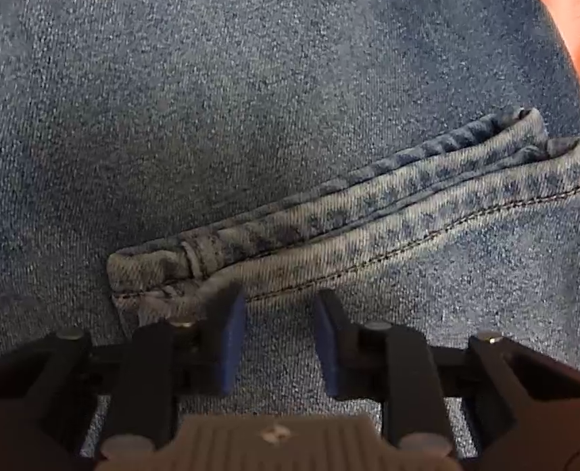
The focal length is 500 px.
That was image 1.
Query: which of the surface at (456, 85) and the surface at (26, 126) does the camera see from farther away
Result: the surface at (456, 85)
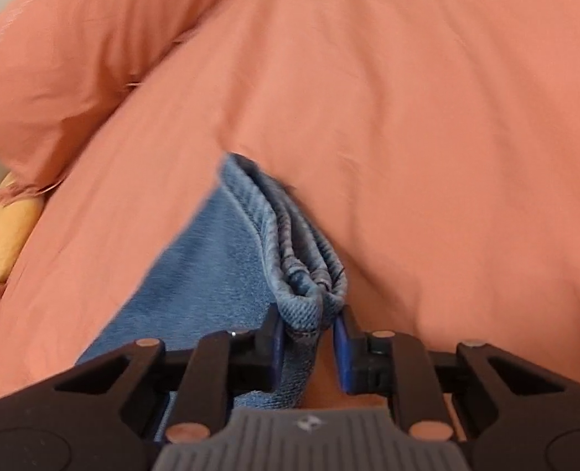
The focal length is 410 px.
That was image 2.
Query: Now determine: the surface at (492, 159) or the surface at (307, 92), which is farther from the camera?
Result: the surface at (307, 92)
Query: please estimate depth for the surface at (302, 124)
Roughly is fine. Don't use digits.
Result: twenty-five centimetres
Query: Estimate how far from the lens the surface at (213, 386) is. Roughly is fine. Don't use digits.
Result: seven centimetres
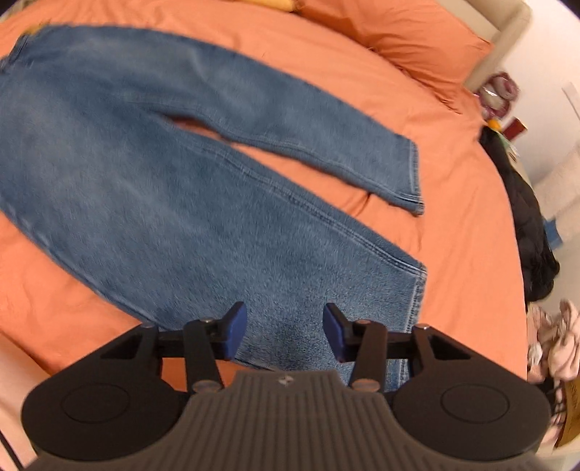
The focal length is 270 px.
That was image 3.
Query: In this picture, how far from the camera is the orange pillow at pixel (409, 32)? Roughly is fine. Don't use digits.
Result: fifty-three centimetres
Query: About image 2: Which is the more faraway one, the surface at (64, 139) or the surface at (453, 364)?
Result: the surface at (64, 139)
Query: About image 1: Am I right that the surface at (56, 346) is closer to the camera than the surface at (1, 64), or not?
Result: yes
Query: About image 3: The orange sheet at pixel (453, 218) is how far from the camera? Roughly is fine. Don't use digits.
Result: thirty-nine centimetres
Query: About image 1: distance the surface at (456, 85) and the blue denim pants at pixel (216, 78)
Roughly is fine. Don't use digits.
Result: eight centimetres
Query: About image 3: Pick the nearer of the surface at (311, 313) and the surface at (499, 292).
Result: the surface at (311, 313)
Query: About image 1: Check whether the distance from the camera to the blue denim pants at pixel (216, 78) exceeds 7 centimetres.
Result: yes
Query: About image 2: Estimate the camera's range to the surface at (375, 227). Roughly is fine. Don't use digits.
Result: nineteen centimetres
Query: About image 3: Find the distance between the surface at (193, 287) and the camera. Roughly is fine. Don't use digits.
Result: twenty-one centimetres
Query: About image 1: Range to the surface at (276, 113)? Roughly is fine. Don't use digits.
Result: fourteen centimetres
